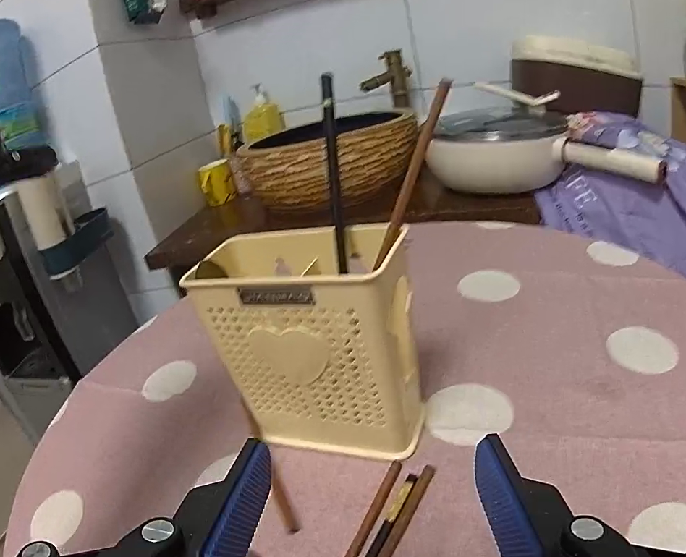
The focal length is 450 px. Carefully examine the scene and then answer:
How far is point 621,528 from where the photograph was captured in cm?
20.2

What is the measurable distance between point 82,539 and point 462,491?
31.3 cm

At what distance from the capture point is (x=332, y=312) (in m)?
0.249

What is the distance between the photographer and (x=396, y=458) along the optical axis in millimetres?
302

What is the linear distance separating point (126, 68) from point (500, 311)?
36.90 inches

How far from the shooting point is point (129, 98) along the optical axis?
866 mm

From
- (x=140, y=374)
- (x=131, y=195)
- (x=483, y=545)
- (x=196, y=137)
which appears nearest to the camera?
(x=483, y=545)

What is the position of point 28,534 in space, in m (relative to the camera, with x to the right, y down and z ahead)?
(-0.303, 0.224, 0.285)

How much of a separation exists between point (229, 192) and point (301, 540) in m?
0.998

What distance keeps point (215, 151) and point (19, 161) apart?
3.483ft

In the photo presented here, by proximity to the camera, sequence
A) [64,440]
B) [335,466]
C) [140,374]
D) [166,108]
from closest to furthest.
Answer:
[335,466] → [64,440] → [140,374] → [166,108]

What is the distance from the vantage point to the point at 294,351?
0.915ft

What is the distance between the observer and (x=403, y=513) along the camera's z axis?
258 millimetres

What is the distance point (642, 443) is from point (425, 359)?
20.7cm

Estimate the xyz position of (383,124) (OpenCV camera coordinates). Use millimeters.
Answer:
(70, -283, 780)

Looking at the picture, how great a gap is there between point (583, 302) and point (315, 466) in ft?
1.046

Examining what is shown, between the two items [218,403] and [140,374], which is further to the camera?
[140,374]

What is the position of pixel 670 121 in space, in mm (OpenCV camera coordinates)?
(882, -469, 925)

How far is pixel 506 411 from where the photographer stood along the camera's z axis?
1.047 feet

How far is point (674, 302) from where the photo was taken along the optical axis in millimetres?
379

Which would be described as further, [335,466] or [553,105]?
[553,105]

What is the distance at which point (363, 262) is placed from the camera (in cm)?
30.4

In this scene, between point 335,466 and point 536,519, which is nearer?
point 536,519
